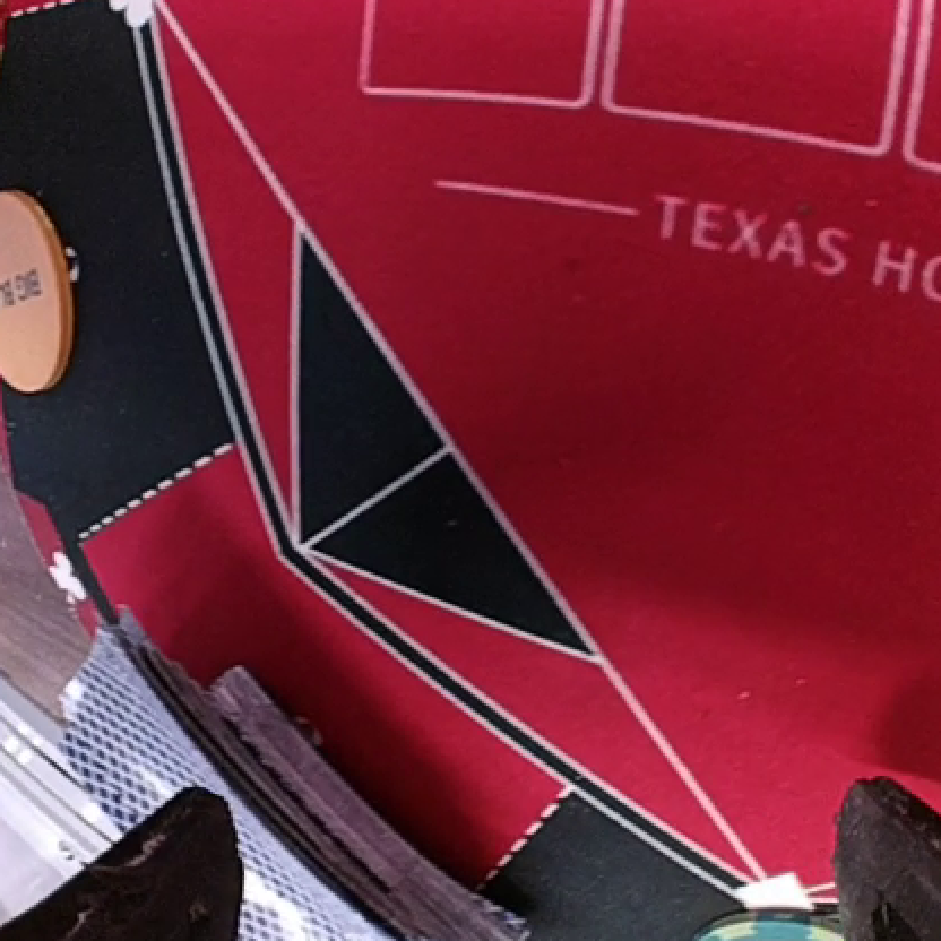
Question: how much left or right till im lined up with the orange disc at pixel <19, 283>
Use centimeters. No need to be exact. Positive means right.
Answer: -12

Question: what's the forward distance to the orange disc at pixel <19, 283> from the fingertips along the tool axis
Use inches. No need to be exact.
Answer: 3

